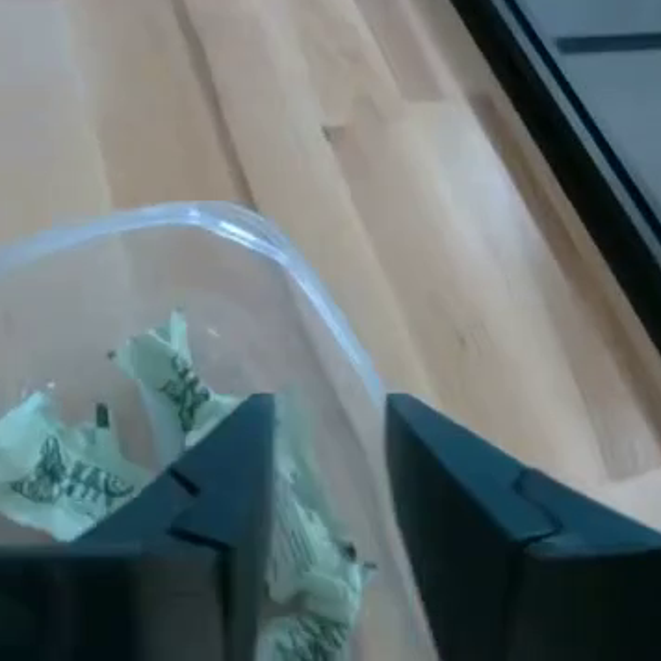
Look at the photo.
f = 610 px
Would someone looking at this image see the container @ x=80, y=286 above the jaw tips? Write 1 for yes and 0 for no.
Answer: 1
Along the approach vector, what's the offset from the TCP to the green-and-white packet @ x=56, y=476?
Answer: 2.6 centimetres
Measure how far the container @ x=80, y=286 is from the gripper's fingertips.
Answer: 11.8 centimetres
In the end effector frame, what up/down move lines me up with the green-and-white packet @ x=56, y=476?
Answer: 2.8 centimetres down
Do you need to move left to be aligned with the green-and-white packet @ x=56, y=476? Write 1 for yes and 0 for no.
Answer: 1
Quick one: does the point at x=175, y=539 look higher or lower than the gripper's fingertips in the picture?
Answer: lower
